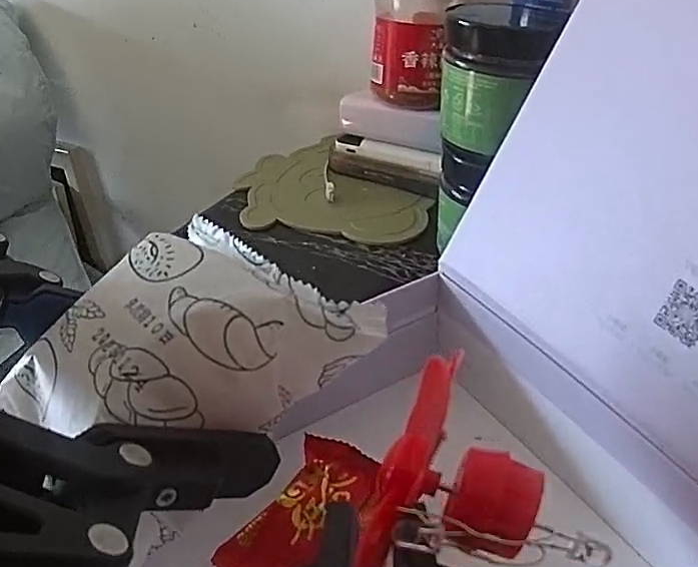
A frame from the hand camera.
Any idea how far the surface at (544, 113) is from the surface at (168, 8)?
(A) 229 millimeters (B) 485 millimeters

(B) 485 millimeters

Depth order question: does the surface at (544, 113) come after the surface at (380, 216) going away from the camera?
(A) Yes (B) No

(B) No

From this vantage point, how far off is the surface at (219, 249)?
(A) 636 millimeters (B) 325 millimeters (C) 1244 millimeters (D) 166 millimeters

(D) 166 millimeters

